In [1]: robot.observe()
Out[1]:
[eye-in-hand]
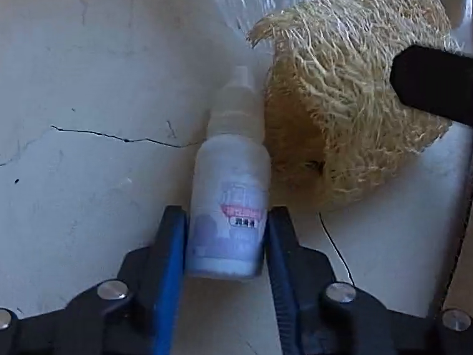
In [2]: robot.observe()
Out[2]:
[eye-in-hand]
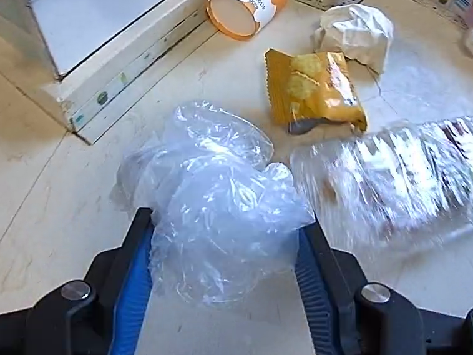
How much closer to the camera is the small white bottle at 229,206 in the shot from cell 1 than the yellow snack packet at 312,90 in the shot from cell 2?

5.7 in.

